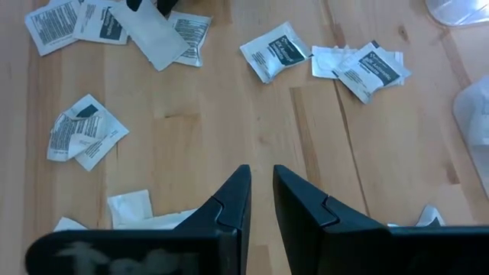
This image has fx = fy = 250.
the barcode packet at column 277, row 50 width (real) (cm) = 5.6
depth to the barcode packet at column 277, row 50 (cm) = 24.6
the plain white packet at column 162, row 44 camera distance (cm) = 24.9
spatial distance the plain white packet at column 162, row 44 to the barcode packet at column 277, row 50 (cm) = 11.6
